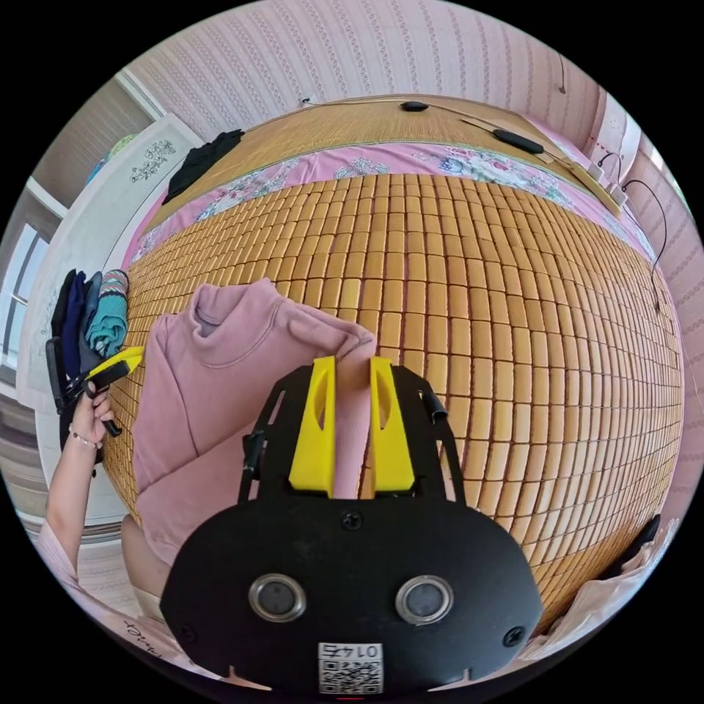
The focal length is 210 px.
Which is farther from the spot the photo was taken from, the point at x=392, y=332 or the point at x=254, y=263? -> The point at x=254, y=263.
Can you tell if the point at x=215, y=219 is more than 0.3 m away from the camera? -> Yes.
Please estimate how far the point at x=523, y=341 lies from the point at x=389, y=341. [m] -> 0.175 m.
What distance is the point at x=523, y=341 from the camera at? [m] -> 0.206 m.
At what distance from the camera does the point at x=389, y=341 appear? [m] -> 0.243 m.
What's the camera depth reading for the point at x=436, y=324? [m] -> 0.235 m.
Quick one: depth of the point at x=526, y=343? [m] -> 0.204 m.
